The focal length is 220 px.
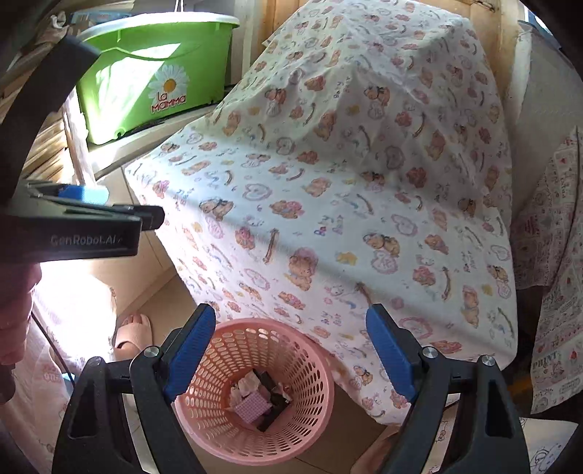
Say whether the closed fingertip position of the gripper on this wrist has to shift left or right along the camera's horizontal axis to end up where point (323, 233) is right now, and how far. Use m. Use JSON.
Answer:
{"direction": "right", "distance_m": 0.028}

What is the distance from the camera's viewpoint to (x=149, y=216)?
13.4cm

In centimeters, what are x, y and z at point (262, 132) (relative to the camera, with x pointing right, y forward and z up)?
(-4.8, 33.6, 18.8)

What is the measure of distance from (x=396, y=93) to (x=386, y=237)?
21.7 cm

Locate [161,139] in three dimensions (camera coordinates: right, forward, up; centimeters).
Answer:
(-28.7, 39.3, 23.4)

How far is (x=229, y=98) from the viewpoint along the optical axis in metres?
0.408

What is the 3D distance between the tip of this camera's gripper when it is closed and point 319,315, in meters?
0.114

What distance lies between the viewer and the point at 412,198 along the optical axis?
0.885 feet

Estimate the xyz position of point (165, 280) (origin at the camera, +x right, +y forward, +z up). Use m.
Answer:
(-0.388, 0.607, -0.108)

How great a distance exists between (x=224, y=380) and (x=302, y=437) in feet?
0.810

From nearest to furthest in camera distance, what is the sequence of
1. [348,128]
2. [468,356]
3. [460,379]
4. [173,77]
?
[460,379] → [468,356] → [348,128] → [173,77]

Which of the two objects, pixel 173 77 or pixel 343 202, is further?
pixel 173 77

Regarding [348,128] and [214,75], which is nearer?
[348,128]

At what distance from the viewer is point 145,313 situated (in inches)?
21.23

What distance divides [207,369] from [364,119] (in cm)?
49.9

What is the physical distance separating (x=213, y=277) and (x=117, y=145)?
0.347 metres

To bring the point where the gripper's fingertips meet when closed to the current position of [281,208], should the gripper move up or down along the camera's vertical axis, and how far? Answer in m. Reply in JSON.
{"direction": "up", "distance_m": 0.075}

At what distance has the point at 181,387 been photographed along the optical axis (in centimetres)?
6.4

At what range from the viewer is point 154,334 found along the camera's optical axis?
0.503 metres

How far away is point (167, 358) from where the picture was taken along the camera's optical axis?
0.065 m

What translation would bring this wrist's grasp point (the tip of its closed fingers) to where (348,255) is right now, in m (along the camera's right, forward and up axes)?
(0.047, 0.057, 0.028)

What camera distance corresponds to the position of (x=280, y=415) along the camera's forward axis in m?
0.404

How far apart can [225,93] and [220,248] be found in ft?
1.895

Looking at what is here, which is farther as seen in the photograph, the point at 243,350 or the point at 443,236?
the point at 243,350

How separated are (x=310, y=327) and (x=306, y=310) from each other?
5.6 cm

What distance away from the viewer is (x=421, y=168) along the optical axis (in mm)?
275

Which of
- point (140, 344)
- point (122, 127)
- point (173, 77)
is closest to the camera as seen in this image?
point (122, 127)
